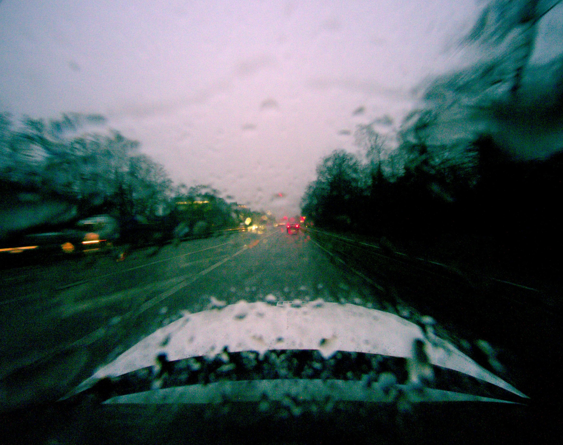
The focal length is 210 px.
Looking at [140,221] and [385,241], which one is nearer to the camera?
[385,241]

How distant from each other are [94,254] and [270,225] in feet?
194

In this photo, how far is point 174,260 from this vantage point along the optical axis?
33.2 ft

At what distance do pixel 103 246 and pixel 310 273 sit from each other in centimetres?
1687

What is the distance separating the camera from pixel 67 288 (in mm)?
5775

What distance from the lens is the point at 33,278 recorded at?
7828mm

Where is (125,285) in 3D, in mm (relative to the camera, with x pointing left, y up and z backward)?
(4407, -1734, -5800)

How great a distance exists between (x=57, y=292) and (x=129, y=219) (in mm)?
29023

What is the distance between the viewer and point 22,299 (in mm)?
4886

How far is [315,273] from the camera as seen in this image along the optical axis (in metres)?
6.35

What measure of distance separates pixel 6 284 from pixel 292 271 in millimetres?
9408

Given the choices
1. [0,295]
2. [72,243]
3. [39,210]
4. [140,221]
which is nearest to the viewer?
[0,295]

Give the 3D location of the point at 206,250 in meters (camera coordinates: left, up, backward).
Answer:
(5.16, -1.87, -13.75)

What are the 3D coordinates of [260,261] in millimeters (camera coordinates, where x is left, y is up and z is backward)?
(1041, -1651, -8696)

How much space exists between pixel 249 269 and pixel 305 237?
41462 mm

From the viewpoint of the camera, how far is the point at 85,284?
20.2 feet

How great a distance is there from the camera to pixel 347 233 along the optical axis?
25.6 metres

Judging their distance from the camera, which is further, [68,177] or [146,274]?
[68,177]

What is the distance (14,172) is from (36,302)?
44763 millimetres

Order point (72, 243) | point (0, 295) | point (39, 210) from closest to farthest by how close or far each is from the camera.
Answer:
point (0, 295) → point (72, 243) → point (39, 210)

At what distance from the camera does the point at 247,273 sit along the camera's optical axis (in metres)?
6.71

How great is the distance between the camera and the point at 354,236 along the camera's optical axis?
21090mm

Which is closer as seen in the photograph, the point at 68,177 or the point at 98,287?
the point at 98,287
